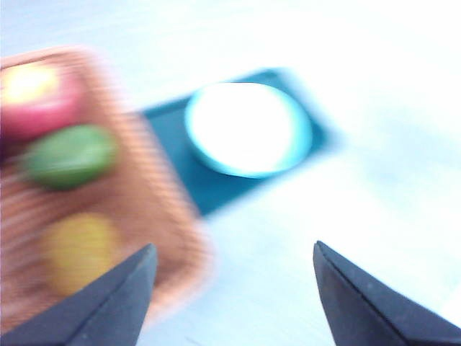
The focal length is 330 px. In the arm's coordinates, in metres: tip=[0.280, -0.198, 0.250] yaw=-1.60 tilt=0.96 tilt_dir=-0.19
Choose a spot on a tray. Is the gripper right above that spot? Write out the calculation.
Tray: pixel (141, 194)
Where the gripper would land: (185, 336)
Gap right in the picture ≈ -0.057 m
Gap up in the picture ≈ 0.120 m
Picture right, in the arm's axes = (cos(yaw), sin(yaw)) = (cos(-1.60), sin(-1.60)) = (-0.029, -1.000)
Picture up, in the arm's axes = (-sin(yaw), cos(yaw)) = (1.000, -0.029)
Move = gap right * picture right + gap up * picture up = -0.057 * (-0.029, -1.000) + 0.120 * (1.000, -0.029) = (0.122, 0.054) m
Goal = tip + move = (0.280, -0.198) + (0.122, 0.054) = (0.402, -0.144) m
Length of the move = sqrt(0.122^2 + 0.054^2) = 0.133 m
Lined up (within 0.02 m)? 0.133 >= 0.02, so no
